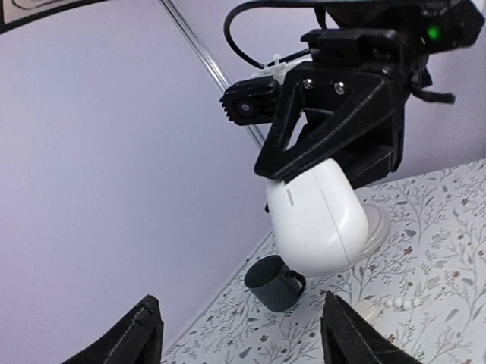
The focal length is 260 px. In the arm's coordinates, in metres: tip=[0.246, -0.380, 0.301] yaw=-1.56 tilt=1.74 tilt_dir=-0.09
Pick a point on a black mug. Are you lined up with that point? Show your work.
Black mug: at (277, 286)
Going straight down, the gripper lands: below the picture
Error right in the picture ≈ -0.062 m
Error up in the picture ≈ 0.303 m
Picture right, in the arm's axes = (cos(yaw), sin(yaw)) = (cos(-1.56), sin(-1.56)) = (0.011, -1.000)
Picture up, in the arm's axes = (-sin(yaw), cos(yaw)) = (1.000, 0.011)
Move = error right * picture right + error up * picture up = -0.062 * (0.011, -1.000) + 0.303 * (1.000, 0.011) = (0.302, 0.065) m
Goal = tip + move = (0.246, -0.380) + (0.302, 0.065) = (0.548, -0.315) m
Distance to move = sqrt(0.302^2 + 0.065^2) = 0.309 m
Lined up (within 0.02 m)? 0.309 >= 0.02, so no
